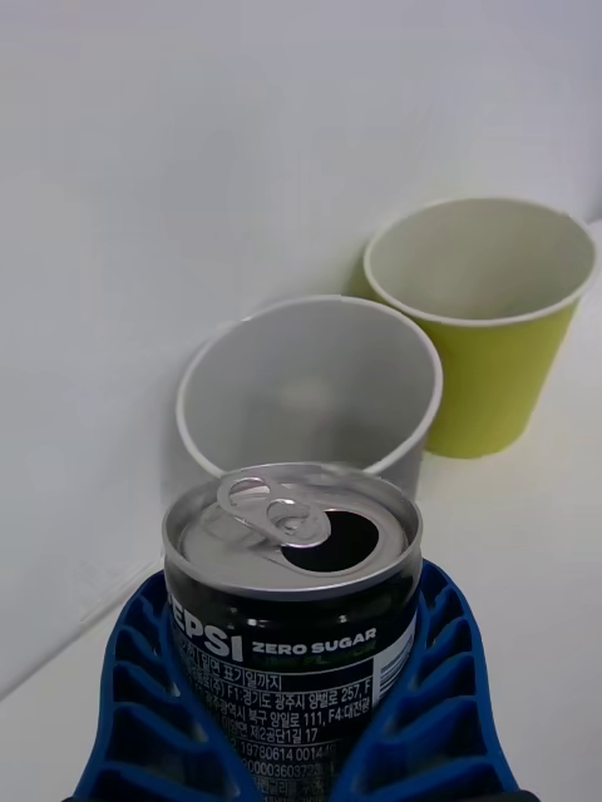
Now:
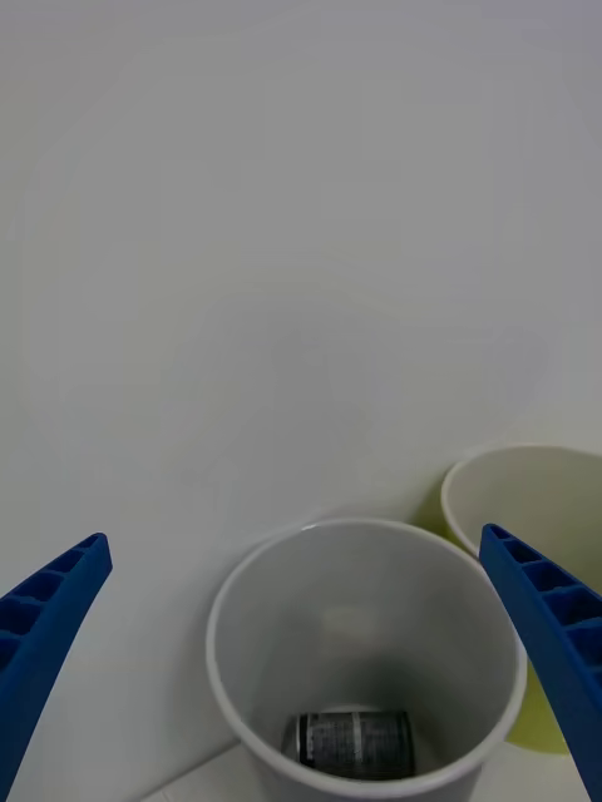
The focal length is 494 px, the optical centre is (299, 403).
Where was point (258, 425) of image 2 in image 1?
[174, 224]
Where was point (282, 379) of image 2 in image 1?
[185, 170]
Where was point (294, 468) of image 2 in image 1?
[220, 262]
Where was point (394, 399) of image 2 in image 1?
[303, 174]
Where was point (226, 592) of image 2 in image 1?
[186, 384]
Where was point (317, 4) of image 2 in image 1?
out of view
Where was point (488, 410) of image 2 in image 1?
[400, 172]
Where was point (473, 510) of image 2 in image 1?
[398, 275]
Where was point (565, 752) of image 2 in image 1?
[489, 452]
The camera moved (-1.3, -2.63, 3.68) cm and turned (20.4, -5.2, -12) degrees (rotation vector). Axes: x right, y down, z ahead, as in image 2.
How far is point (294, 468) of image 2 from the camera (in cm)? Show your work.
Same point in image 1: (220, 262)
Lens distortion: small
Without the rotation = (220, 262) rotated by (-20.4, 5.2, 12) degrees = (279, 433)
Shift in y = 433 - 468 = -35 px
Pixels from centre = 433 - 403 = 30 px
Depth = (focal length * move down - pixels from centre * move ahead) / shift = (494 * (-2.63) - 30 * 3.68) / (-35) = (-1299.22 - 110.4) / (-35) = -1409.62 / (-35) = 40.3 cm
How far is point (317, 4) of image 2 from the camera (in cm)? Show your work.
Same point in image 1: out of view, so can't triangulate
Depth ≈ 29.5 cm
